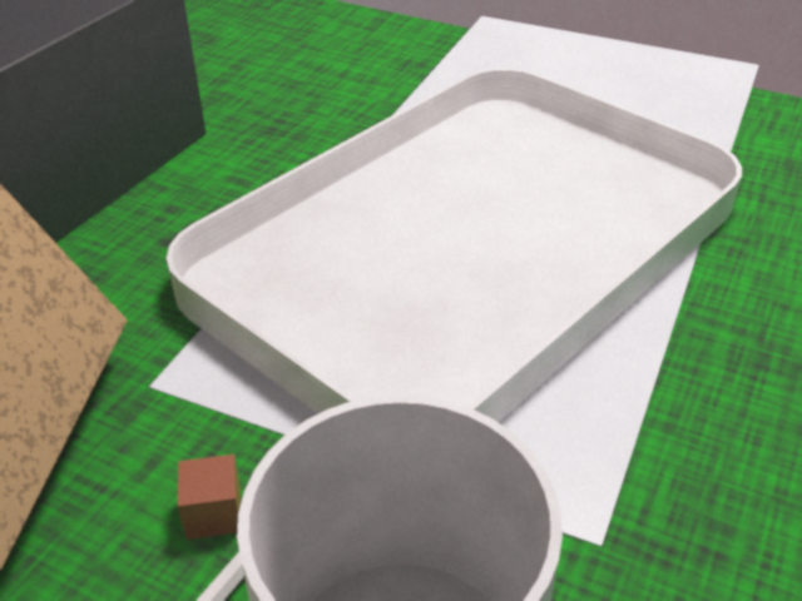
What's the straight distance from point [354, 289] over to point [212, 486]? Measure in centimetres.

14.8 cm

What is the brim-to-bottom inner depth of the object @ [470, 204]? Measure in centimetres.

2.2 cm

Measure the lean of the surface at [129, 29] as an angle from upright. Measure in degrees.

0 degrees

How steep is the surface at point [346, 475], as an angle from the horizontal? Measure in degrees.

90 degrees

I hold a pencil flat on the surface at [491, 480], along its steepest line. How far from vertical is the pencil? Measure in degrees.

0 degrees

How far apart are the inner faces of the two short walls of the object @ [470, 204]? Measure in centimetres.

28.2 cm

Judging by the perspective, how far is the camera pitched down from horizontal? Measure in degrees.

41 degrees

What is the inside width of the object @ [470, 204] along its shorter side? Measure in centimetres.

18.4 cm

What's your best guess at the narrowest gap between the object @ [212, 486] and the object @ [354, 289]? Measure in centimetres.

4.9 cm

